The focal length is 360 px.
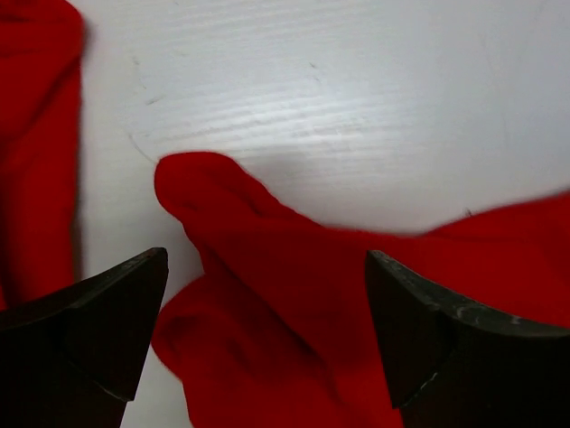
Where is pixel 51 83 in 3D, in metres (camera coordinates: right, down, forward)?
(-0.120, -0.067, 0.178)

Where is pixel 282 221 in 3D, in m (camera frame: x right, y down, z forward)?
(-0.002, 0.004, 0.197)

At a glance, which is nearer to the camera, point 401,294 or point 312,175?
point 401,294

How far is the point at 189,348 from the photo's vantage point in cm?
19.7

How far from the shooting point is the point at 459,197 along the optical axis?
20.8 centimetres

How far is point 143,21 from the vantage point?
7.37 inches

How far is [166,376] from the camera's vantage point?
0.219 m

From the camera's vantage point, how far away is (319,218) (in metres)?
0.207

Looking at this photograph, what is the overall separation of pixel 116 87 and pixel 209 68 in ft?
0.170

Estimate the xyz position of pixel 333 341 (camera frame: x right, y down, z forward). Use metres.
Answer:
(0.028, 0.072, 0.201)

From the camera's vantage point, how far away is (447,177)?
206 mm

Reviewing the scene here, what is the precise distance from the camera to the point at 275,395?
204 millimetres

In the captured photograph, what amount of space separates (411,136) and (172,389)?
212 mm

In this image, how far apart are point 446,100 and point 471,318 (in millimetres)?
158

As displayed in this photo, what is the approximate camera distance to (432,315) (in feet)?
0.275

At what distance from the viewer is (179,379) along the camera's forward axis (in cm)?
20.0

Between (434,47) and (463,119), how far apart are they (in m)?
0.043

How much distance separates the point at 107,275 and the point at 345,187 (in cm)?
13.7

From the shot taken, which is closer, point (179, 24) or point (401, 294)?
point (401, 294)

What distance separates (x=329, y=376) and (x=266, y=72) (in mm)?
176
